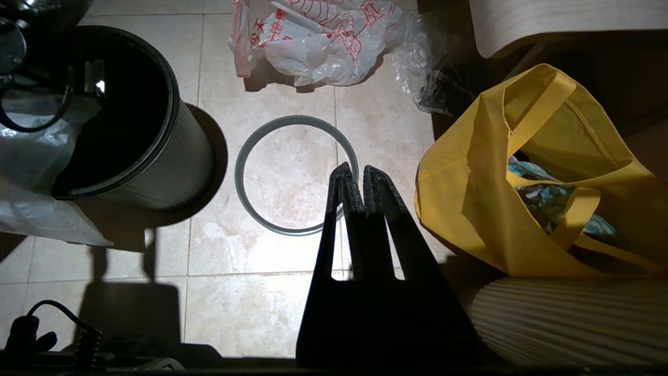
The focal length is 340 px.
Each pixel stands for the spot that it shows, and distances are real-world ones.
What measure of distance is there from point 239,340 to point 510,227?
1.738 feet

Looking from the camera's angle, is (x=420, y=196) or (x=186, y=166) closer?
(x=186, y=166)

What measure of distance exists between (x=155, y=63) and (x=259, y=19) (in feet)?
0.842

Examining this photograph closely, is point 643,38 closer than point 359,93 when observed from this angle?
Yes

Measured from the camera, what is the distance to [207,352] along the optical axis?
0.645 meters

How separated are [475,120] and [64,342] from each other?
2.729ft

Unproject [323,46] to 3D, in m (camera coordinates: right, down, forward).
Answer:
(-0.023, -0.300, 0.714)

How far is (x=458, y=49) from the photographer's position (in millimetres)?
810

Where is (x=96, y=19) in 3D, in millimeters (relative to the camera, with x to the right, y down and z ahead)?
(-600, -424, 841)

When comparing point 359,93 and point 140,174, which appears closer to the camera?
point 140,174

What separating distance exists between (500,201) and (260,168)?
489 mm

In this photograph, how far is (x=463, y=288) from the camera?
0.731 metres

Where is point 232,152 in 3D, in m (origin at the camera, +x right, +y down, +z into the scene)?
(-0.228, -0.078, 0.755)

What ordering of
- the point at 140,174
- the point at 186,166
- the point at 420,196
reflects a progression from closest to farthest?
the point at 140,174 < the point at 186,166 < the point at 420,196

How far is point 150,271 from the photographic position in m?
0.683

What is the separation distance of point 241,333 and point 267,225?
21.9 cm

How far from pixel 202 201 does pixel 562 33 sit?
0.670m

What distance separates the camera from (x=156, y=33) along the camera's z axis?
0.836 metres

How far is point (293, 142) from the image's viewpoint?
30.27 inches

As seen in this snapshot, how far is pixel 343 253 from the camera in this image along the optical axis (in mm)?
701

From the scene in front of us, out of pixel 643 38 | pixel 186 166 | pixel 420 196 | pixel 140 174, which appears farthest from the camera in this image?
pixel 420 196

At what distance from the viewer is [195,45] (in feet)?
2.732

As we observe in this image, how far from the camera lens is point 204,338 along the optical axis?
65.2cm
